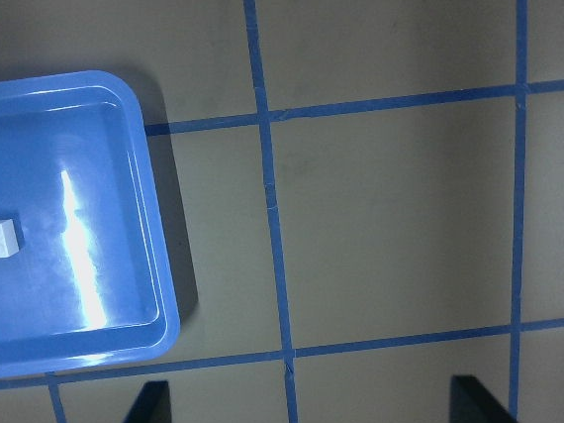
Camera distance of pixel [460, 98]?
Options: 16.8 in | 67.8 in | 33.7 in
16.8 in
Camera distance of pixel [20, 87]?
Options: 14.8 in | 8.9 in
14.8 in
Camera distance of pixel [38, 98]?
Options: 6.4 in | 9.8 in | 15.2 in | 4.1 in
15.2 in
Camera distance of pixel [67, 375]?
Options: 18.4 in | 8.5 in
18.4 in
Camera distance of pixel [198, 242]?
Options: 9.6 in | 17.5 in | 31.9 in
17.5 in
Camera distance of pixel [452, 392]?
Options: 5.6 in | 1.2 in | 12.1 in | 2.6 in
5.6 in
